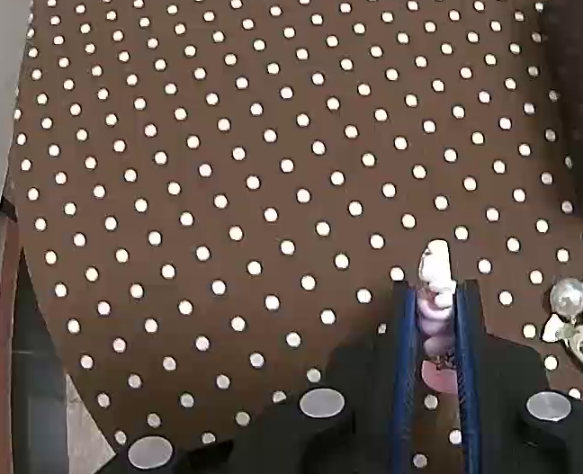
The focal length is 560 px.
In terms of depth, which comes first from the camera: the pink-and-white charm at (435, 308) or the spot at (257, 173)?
the pink-and-white charm at (435, 308)
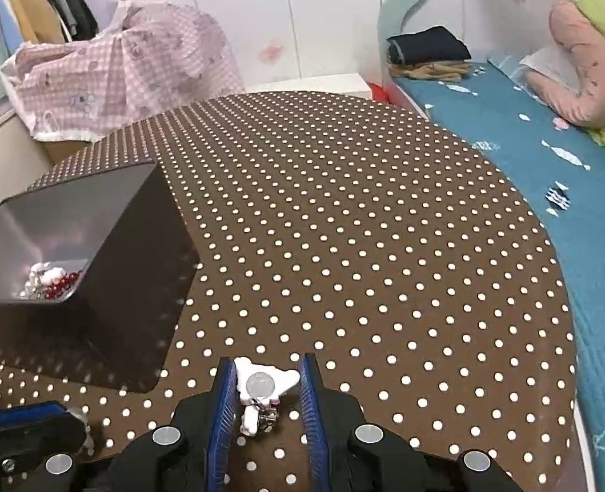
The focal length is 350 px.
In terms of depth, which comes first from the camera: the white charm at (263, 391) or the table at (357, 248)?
the white charm
